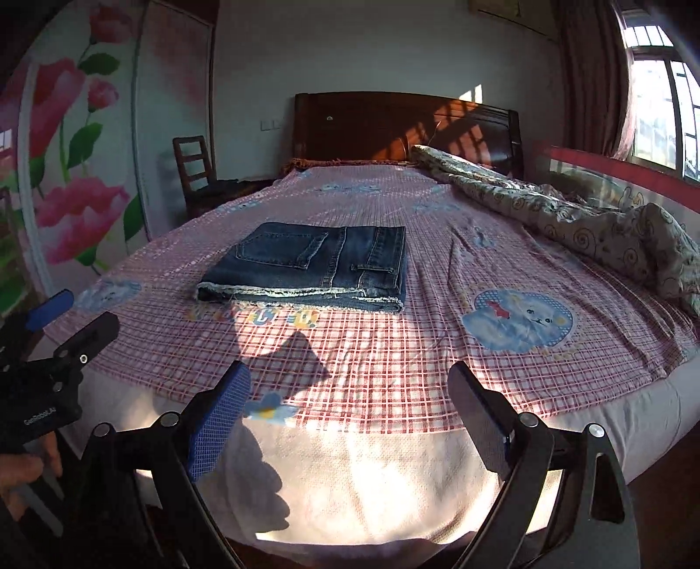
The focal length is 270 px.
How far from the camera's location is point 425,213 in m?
0.707

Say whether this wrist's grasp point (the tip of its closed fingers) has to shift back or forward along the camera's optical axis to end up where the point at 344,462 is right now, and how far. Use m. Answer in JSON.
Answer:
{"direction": "forward", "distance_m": 0.026}

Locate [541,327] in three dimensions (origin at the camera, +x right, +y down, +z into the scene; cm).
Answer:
(22.8, 4.1, 26.3)

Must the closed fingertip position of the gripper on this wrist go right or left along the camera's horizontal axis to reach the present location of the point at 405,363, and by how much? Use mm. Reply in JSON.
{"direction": "right", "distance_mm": 48}

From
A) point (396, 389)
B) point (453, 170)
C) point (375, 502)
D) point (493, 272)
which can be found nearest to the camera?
point (375, 502)

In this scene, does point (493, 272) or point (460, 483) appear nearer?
point (460, 483)

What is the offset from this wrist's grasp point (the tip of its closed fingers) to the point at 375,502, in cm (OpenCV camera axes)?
(1.4, 9.5, 0.3)

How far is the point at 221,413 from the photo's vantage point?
0.082m

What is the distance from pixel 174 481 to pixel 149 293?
1.292 feet

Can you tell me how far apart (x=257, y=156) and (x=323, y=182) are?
3.829 ft

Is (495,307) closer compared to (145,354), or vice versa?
(145,354)

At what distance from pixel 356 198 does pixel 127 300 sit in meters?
0.749

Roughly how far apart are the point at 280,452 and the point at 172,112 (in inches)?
81.24

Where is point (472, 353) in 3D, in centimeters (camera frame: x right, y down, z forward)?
(11.7, 5.8, 23.6)

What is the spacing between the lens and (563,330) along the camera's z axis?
0.834 ft

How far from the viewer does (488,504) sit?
0.398 feet

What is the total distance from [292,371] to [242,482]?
10.9 cm

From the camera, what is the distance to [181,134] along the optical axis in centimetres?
139.7

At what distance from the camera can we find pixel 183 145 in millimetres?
1296

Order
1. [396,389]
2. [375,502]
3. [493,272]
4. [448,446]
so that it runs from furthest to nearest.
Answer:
1. [493,272]
2. [396,389]
3. [448,446]
4. [375,502]

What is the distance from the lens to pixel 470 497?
0.128 m

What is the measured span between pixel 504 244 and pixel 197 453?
0.607 metres

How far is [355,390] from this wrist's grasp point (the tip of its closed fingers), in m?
0.090

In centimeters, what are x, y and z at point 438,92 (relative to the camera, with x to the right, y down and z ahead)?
(65.9, -150.8, 153.8)

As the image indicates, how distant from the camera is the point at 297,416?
184mm

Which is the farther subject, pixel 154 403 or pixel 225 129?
pixel 225 129

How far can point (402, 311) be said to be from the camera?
29.8 centimetres
